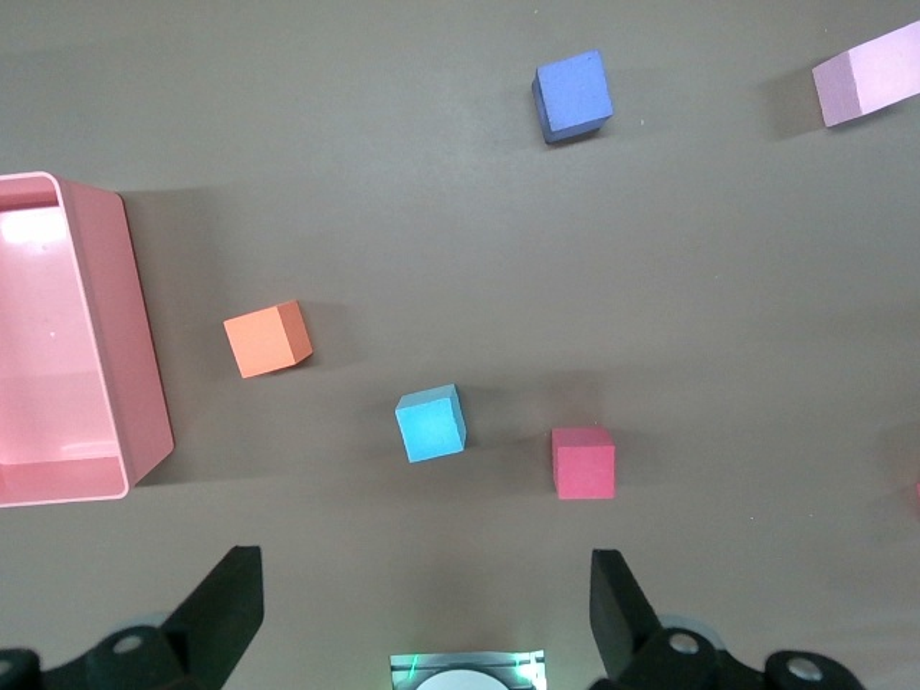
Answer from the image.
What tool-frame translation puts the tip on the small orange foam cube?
You'd move 18.8 cm left, 3.7 cm up and 40.5 cm forward.
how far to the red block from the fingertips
About 43.3 cm.
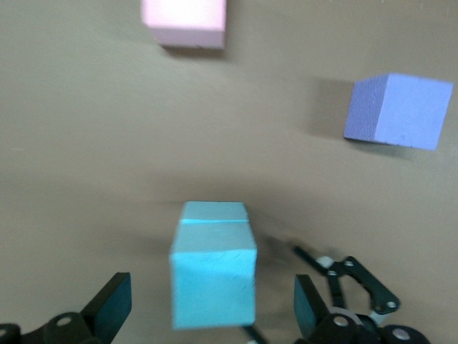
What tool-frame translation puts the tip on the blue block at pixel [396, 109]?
You'd move 15.5 cm right, 11.3 cm up and 8.7 cm forward.
